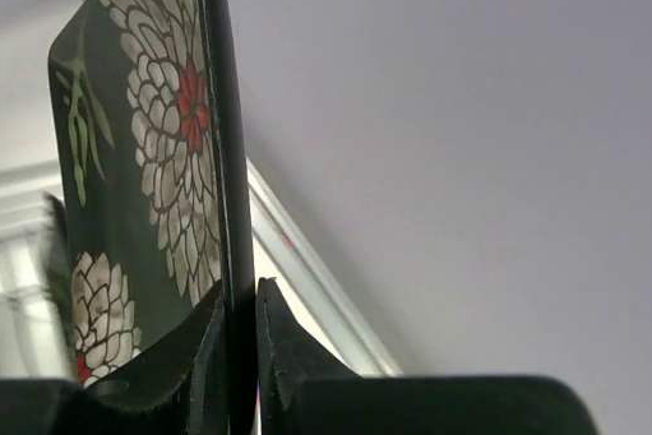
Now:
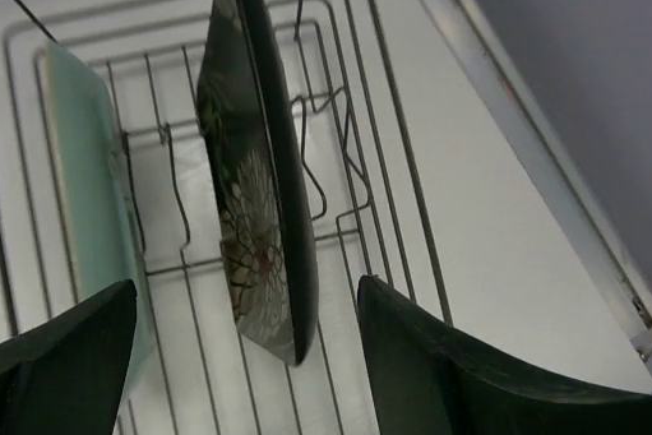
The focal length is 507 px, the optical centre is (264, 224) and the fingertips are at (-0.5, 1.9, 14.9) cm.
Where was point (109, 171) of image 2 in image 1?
out of view
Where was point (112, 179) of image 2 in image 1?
out of view
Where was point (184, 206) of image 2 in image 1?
[29, 358]
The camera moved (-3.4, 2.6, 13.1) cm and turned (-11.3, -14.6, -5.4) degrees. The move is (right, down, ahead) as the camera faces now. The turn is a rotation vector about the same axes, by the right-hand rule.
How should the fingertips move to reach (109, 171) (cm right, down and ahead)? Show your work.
Match in image 1: out of view, so can't triangulate
Depth by eye ≈ 29.3 cm
Right of the camera = (x − centre x) × depth ÷ focal length = (109 − 264) × 29.3 ÷ 507 = -9.0 cm
Down from the camera = (y − centre y) × depth ÷ focal length = (171 − 224) × 29.3 ÷ 507 = -3.1 cm
From the fingertips = (right, down, depth) − fingertips = (-9.0, -3.1, 29.3) − (-0.5, 1.9, 14.9) = (-8.5, -5.0, 14.4) cm
Between the fingers? no
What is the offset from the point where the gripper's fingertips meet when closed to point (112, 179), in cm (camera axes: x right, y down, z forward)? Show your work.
Match in image 1: out of view, so can't triangulate
Depth by eye ≈ 29.6 cm
Right of the camera = (x − centre x) × depth ÷ focal length = (112 − 264) × 29.6 ÷ 507 = -8.9 cm
Down from the camera = (y − centre y) × depth ÷ focal length = (179 − 224) × 29.6 ÷ 507 = -2.6 cm
From the fingertips = (right, down, depth) − fingertips = (-8.9, -2.6, 29.6) − (-0.5, 1.9, 14.9) = (-8.4, -4.5, 14.7) cm
Between the fingers? no
